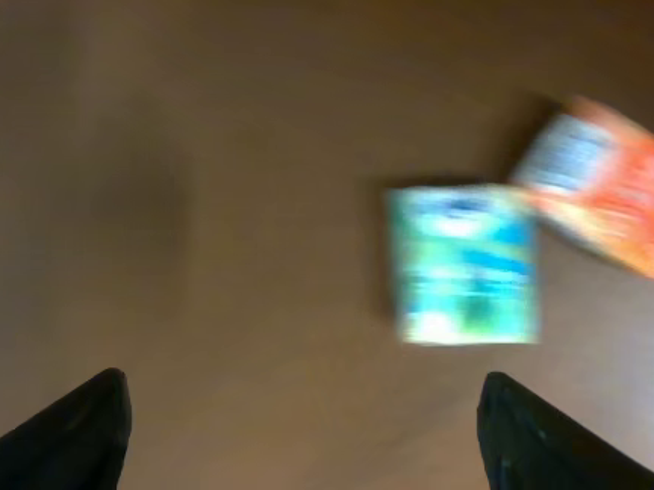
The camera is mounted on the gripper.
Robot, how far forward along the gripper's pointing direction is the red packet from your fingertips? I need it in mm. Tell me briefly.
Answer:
137 millimeters forward.
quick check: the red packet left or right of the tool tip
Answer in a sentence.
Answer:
That's right.
